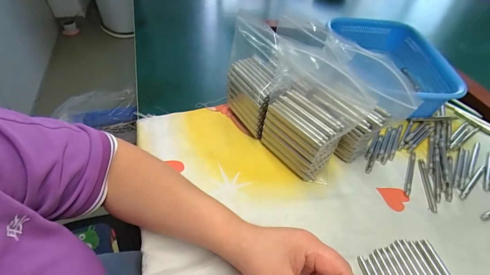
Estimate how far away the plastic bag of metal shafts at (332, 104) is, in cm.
39.9
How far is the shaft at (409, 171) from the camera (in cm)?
39.9
